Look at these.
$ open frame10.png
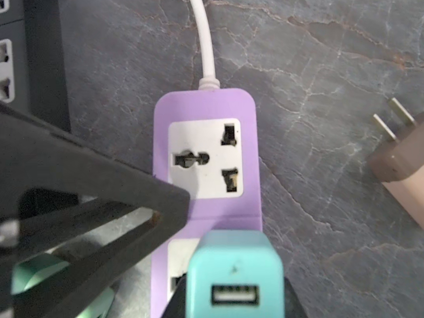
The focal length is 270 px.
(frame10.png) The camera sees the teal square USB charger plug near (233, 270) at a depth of 7 cm.
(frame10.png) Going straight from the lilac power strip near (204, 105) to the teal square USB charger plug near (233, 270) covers 8 cm.
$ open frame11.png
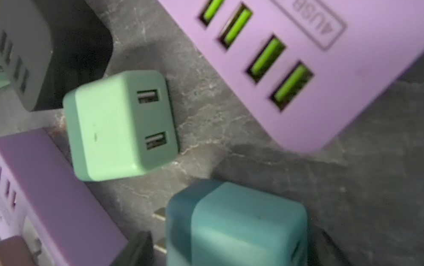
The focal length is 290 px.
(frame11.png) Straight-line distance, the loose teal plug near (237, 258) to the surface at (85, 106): 9 cm.
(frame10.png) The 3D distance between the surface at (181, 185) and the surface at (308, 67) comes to 10 cm.
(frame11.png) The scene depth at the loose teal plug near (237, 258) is 9 cm.
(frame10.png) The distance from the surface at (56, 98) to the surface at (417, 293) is 22 cm.
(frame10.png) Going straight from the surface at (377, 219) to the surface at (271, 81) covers 9 cm.
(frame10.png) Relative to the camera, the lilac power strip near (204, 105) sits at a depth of 13 cm.
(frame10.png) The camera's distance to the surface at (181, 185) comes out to 12 cm.
